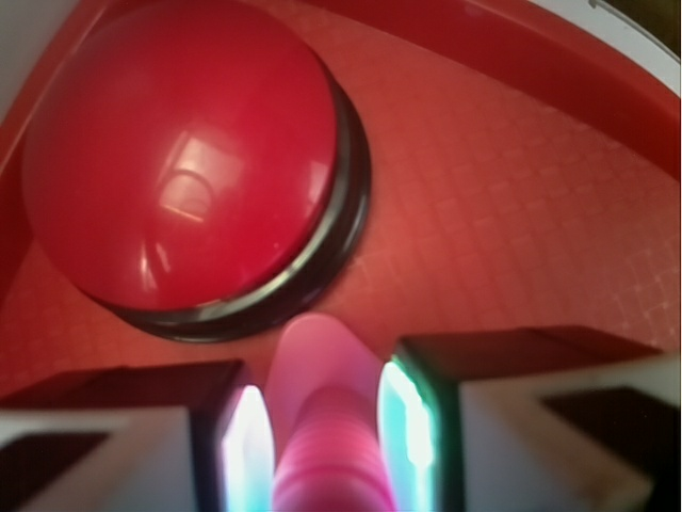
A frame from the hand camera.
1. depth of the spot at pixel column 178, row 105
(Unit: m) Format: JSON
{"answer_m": 0.069}
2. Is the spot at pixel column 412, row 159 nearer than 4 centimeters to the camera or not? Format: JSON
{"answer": false}
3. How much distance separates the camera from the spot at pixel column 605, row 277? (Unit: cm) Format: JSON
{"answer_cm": 9.7}
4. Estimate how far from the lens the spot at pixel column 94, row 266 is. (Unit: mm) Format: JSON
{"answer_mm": 68}
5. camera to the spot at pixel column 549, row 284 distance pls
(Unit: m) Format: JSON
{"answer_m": 0.097}
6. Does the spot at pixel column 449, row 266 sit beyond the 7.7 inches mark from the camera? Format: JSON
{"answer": false}
